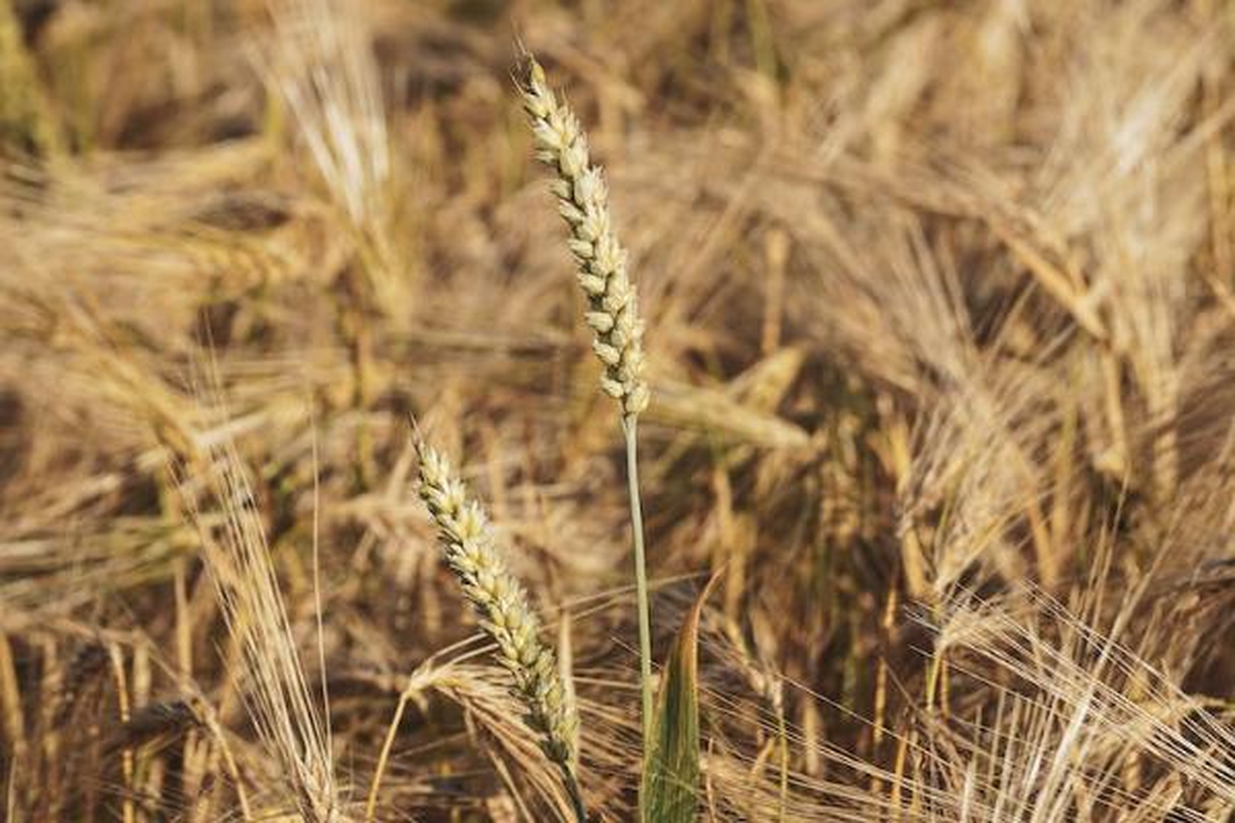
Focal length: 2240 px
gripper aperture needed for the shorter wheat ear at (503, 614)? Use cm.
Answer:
1.2 centimeters
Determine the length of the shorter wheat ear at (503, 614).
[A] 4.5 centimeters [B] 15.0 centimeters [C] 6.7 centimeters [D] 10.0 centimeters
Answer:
[D]
